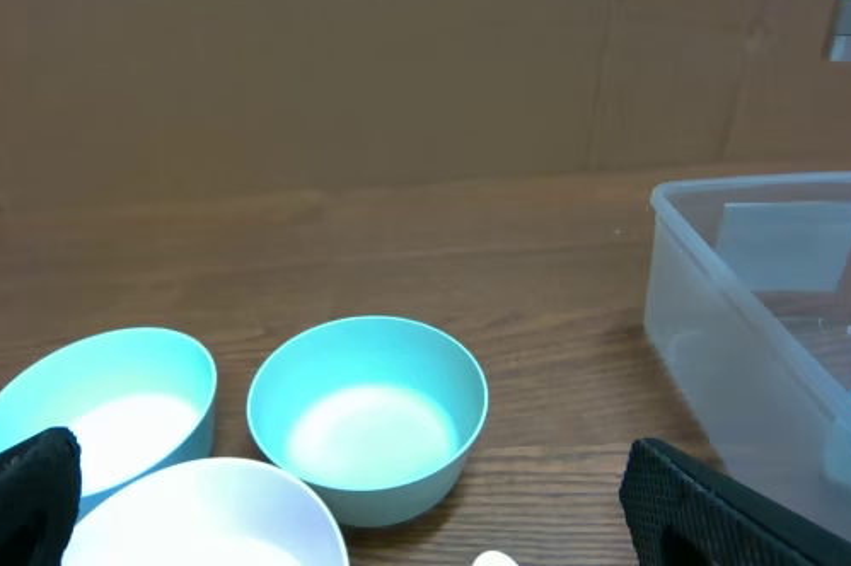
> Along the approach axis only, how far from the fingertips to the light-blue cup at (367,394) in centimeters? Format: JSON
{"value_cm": 19.2}
